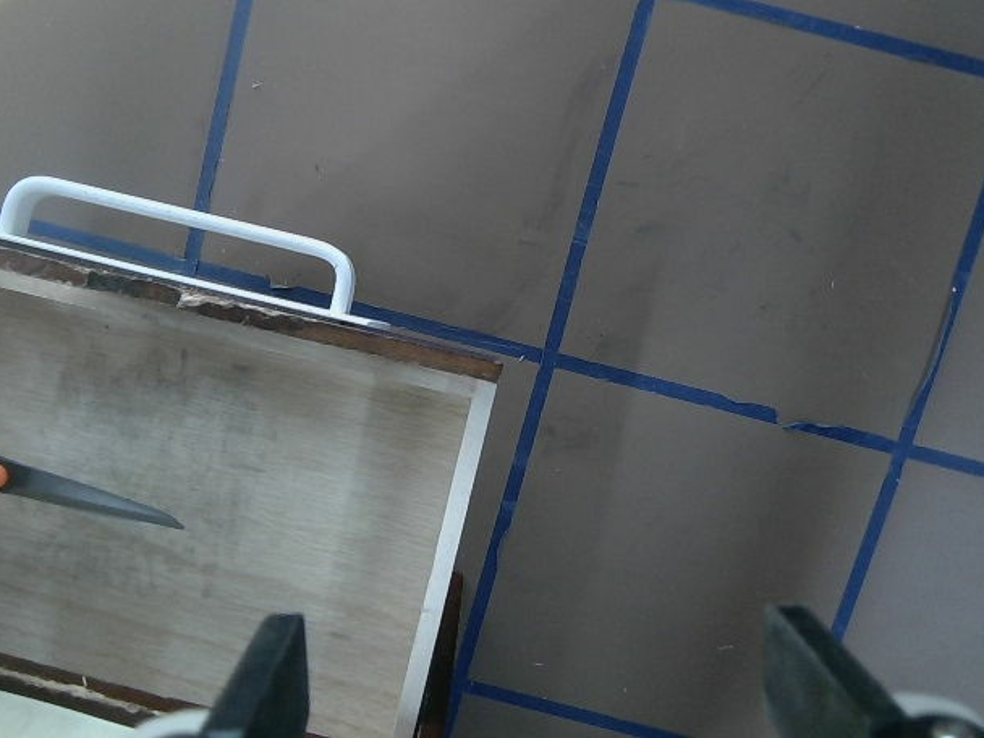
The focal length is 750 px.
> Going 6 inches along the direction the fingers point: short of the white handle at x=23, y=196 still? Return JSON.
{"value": true}
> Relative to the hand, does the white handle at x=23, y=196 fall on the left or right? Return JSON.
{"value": "left"}
